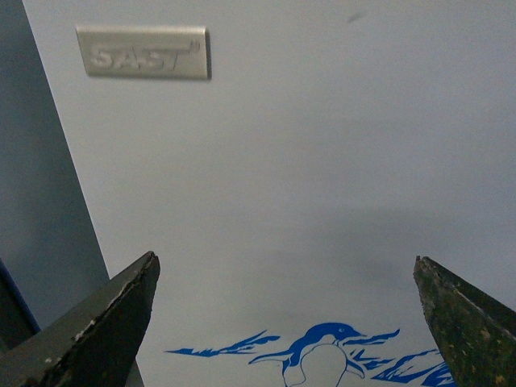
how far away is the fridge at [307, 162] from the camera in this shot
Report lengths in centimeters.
21.0
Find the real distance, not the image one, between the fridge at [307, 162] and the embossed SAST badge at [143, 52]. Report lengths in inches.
4.7
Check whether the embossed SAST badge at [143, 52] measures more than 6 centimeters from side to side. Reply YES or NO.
NO
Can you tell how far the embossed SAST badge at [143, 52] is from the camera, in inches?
7.4
